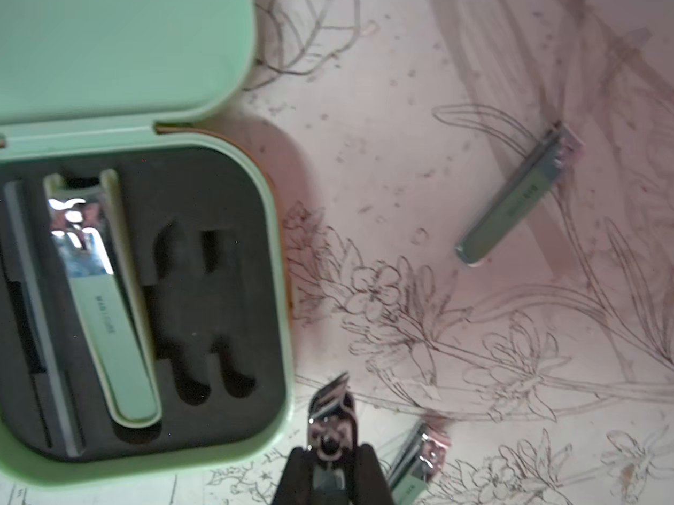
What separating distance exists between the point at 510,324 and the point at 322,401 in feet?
0.32

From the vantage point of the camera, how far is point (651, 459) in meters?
0.17

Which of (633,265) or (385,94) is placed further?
(633,265)

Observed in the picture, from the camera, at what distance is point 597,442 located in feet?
0.54

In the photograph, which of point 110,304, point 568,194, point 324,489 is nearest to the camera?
point 324,489

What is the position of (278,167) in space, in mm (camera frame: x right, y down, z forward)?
(-21, -28, 129)

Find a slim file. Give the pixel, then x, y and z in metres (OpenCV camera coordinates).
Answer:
(40, 309), at (-0.098, 0.018, 0.116)

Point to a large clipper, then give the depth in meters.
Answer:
[103,305], 0.114 meters

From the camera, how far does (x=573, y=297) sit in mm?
152

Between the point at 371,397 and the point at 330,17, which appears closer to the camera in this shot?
the point at 330,17

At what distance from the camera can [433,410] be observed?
0.15m

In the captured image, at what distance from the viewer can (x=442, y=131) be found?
0.440ft

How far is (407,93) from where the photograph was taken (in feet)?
0.43

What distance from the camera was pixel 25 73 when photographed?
0.12 metres

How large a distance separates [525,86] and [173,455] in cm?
18.3

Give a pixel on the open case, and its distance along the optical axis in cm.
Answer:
(103,472), 12.7 cm

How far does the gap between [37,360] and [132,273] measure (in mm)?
47

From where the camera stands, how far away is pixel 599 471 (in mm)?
167

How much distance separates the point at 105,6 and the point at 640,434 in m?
0.27

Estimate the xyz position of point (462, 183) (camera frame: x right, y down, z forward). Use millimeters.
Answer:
(48, -24, 138)
